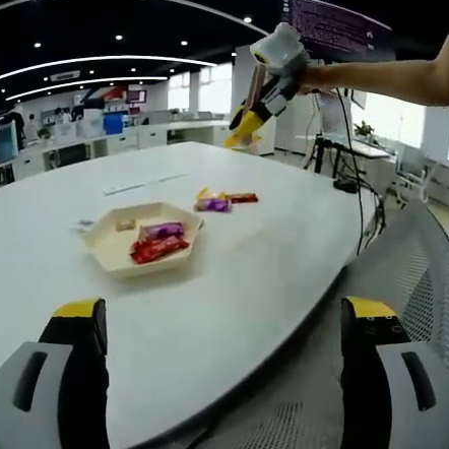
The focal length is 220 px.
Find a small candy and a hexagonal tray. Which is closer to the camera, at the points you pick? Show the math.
Small candy: pixel (205, 204), depth: about 48.2 cm
Hexagonal tray: pixel (108, 245), depth: about 33.8 cm
Comparison: 33.8 < 48.2
Closer to the camera: hexagonal tray
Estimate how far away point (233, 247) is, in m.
0.364
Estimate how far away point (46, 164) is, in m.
1.767
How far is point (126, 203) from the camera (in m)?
0.508
